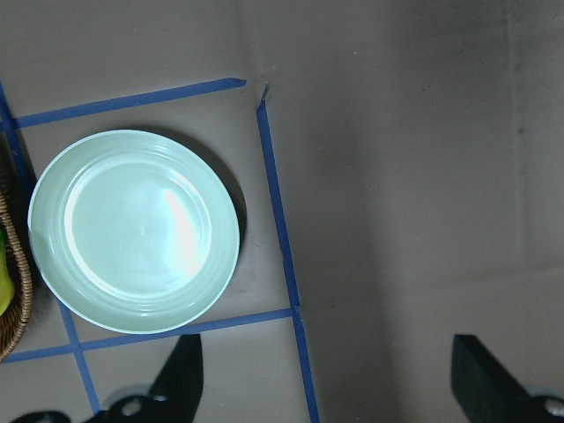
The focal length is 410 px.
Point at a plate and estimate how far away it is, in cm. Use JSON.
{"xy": [132, 218], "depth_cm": 40.6}
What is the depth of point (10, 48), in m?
0.370
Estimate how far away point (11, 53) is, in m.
0.371
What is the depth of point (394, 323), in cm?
44.4
